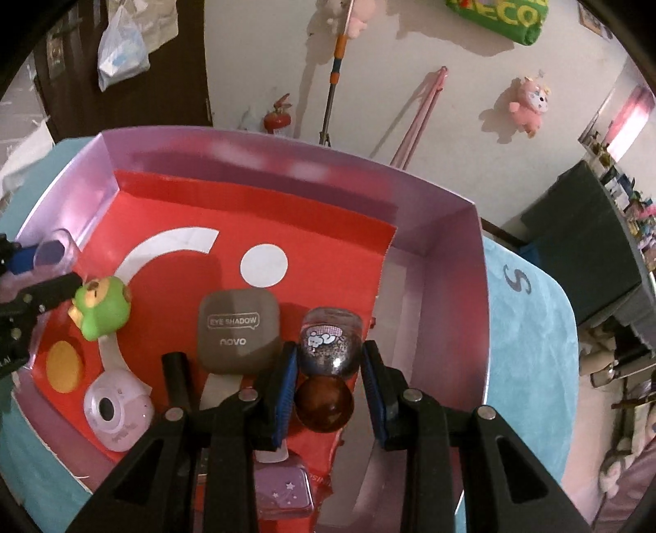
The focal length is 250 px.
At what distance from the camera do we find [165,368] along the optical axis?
114 mm

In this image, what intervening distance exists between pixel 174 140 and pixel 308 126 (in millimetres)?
1121

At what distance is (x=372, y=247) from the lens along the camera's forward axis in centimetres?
16.8

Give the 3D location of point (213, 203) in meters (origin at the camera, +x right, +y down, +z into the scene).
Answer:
(-0.086, -0.061, 0.168)

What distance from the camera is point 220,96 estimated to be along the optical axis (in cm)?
93.2

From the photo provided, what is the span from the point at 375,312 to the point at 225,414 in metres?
0.119

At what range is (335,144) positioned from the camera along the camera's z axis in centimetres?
109.5

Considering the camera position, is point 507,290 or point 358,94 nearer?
point 507,290

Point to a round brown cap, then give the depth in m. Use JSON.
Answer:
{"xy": [323, 406], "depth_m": 0.091}

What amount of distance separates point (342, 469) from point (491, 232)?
1533 millimetres

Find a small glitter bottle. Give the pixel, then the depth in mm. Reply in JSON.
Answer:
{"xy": [329, 344], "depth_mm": 106}

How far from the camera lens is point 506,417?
0.141m

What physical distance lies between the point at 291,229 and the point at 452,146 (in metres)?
1.101

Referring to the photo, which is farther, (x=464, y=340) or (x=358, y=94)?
(x=358, y=94)

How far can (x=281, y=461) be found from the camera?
100 mm

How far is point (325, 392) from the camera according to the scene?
0.308ft

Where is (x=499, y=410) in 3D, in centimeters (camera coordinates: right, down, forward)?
(13.2, 9.7, 14.3)

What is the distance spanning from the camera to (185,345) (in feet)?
0.443

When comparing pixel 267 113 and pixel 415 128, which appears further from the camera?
pixel 267 113
